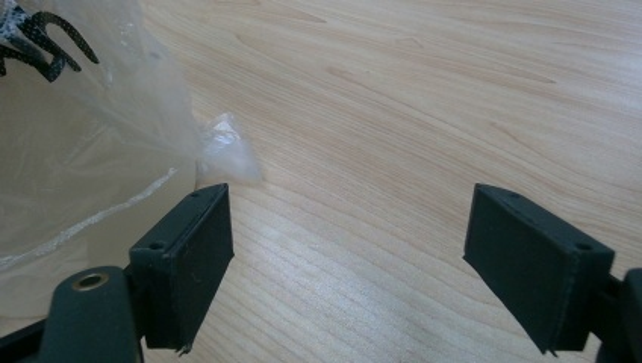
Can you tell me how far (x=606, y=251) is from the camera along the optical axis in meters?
0.062

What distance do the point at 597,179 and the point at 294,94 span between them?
0.593ft

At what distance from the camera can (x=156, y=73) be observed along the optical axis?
141 millimetres

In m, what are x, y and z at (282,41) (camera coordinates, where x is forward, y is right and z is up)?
(0.261, -0.030, 0.111)

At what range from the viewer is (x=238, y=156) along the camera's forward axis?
0.608 ft

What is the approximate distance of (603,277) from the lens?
0.206ft

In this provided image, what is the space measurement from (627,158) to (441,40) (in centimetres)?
13.9

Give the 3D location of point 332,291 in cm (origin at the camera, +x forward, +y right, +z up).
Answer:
(15.0, 0.5, -5.0)

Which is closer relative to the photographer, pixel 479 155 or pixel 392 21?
pixel 479 155

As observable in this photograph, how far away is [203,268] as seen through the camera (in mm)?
77

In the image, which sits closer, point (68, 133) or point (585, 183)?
point (68, 133)

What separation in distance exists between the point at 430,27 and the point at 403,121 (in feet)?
0.346

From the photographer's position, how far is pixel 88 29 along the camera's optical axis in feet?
0.322

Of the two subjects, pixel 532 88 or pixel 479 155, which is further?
pixel 532 88

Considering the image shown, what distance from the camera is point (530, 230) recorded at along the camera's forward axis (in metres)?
0.073

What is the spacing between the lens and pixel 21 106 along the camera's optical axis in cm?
8.4

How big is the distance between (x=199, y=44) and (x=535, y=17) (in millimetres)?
268
